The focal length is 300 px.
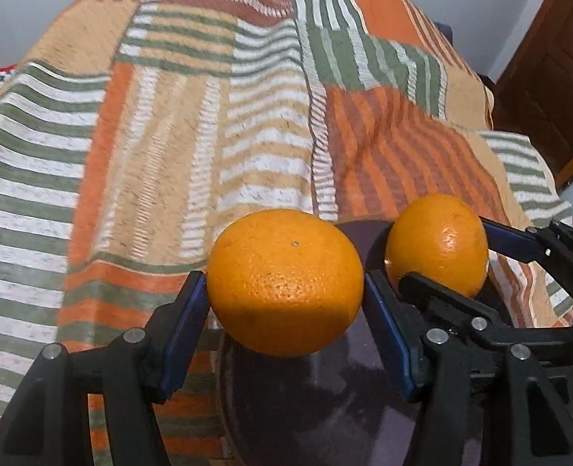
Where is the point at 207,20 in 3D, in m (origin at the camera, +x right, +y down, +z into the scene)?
(-0.089, -0.230, 0.262)

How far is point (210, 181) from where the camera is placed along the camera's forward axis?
203 mm

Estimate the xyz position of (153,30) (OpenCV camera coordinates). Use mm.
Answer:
(-138, -202, 234)

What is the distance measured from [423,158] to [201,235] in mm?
197

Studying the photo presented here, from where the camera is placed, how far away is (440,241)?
0.449 ft

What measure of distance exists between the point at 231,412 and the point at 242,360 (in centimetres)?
2.8

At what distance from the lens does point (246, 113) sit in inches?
9.08

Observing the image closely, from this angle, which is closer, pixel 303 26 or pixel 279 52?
pixel 279 52

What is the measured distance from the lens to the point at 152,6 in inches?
9.39

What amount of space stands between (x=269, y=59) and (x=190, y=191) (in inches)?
6.49

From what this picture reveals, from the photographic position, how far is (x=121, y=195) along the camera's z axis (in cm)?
17.4

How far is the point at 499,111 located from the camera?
1.608m

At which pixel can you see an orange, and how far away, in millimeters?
(285, 283), 98 millimeters

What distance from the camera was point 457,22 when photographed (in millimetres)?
1161

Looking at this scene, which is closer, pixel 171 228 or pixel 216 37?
pixel 171 228

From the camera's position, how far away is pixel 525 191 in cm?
25.4

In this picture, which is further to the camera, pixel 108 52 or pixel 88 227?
pixel 108 52

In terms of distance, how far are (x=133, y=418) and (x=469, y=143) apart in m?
0.342
